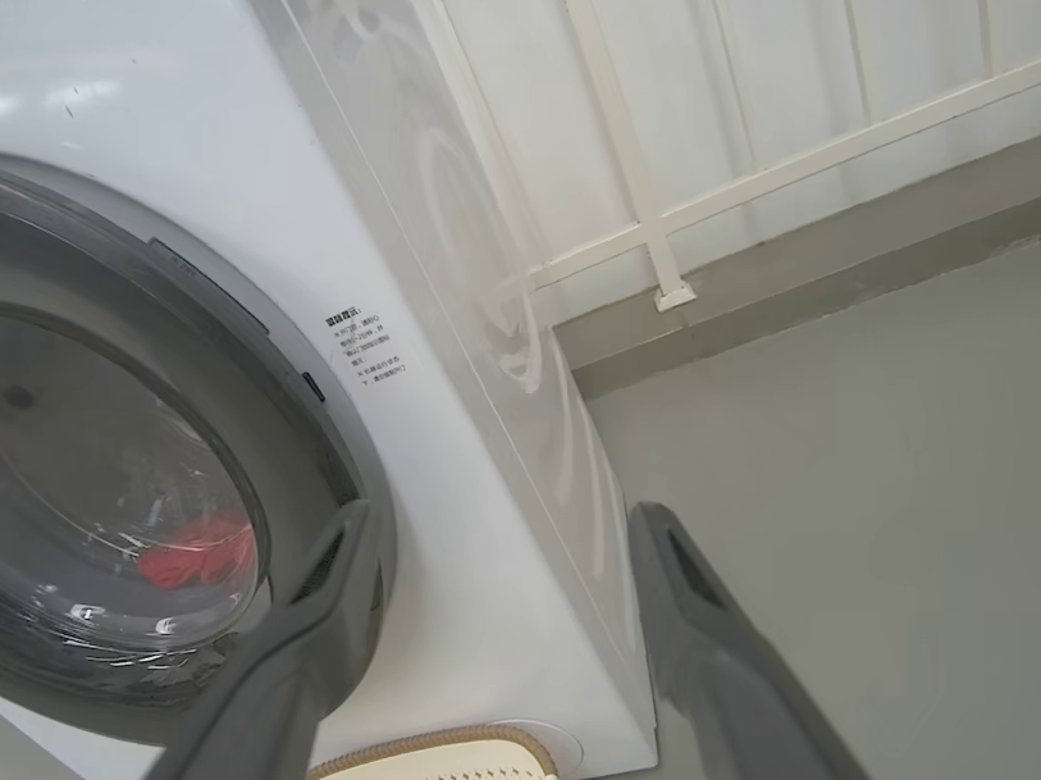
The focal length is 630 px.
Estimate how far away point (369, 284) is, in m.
0.352
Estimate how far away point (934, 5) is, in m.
1.040
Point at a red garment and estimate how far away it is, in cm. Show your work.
Pixel: (209, 551)
Edge pixels: (186, 525), (206, 583)
Span in the image = sqrt((206 - 186)^2 + (583 - 525)^2) = 61 px
Actual span ≈ 5.7 cm
Distance from the camera = focal length * actual span / span in the image = 630 * 5.7 / 61 = 58.9 cm
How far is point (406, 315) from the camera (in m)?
0.360
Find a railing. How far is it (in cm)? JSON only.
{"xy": [658, 222], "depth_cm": 120.8}
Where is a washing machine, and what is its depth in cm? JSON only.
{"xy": [101, 318], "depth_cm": 33.5}
